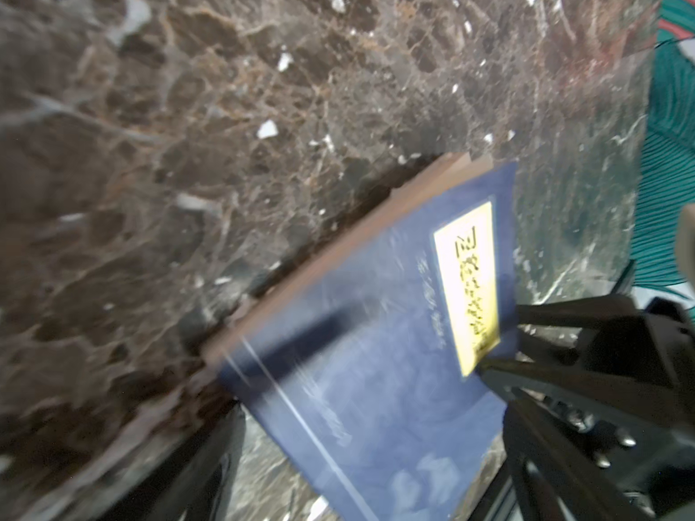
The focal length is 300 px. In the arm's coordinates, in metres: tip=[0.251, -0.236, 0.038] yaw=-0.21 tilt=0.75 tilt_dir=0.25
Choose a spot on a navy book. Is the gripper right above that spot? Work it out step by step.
Navy book: pixel (353, 354)
Spot straight below the gripper: (324, 380)
Offset right in the image ≈ 0.013 m
Offset up in the image ≈ 0.006 m
Image right, in the arm's axes = (cos(yaw), sin(yaw)) = (cos(-0.21), sin(-0.21)) = (0.978, -0.208)
Image up, in the arm's axes = (-sin(yaw), cos(yaw)) = (0.208, 0.978)
Move = offset right · image right + offset up · image up = 0.013 · (0.978, -0.208) + 0.006 · (0.208, 0.978) = (0.014, 0.003) m
Goal = tip + move = (0.251, -0.236) + (0.014, 0.003) = (0.265, -0.233) m
Distance to move = √(0.014² + 0.003²) = 0.014 m
Lined up (within 0.02 m)? 0.014 < 0.02, so yes
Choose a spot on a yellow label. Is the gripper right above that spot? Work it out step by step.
Yellow label: pixel (464, 238)
Spot straight below the gripper: (324, 380)
Offset right in the image ≈ 0.069 m
Offset up in the image ≈ 0.045 m
Image right, in the arm's axes = (cos(yaw), sin(yaw)) = (cos(-0.21), sin(-0.21)) = (0.978, -0.208)
Image up, in the arm's axes = (-sin(yaw), cos(yaw)) = (0.208, 0.978)
Move = offset right · image right + offset up · image up = 0.069 · (0.978, -0.208) + 0.045 · (0.208, 0.978) = (0.077, 0.030) m
Goal = tip + move = (0.251, -0.236) + (0.077, 0.030) = (0.328, -0.206) m
Distance to move = √(0.077² + 0.030²) = 0.083 m
Lined up (within 0.02 m)? 0.083 ≥ 0.02, so no
